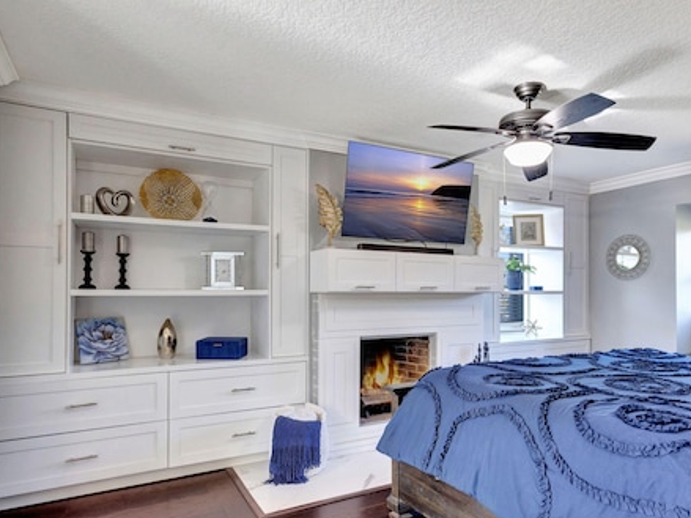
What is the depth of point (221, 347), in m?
3.457
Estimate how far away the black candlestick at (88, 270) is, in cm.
332.6
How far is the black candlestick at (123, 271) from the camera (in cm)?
345.3
